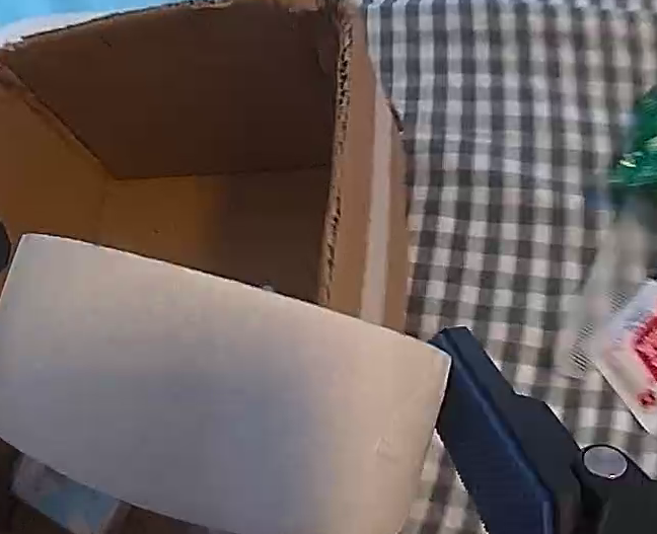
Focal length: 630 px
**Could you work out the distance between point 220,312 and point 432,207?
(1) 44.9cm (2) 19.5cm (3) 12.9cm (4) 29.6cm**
4

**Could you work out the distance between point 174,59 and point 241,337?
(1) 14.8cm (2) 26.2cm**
2

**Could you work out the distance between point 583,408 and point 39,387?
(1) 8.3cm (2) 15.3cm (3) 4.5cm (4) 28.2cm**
4

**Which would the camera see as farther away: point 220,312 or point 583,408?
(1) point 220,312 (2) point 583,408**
2

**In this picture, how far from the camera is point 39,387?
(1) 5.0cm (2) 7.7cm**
2

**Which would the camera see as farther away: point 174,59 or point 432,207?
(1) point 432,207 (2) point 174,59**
1

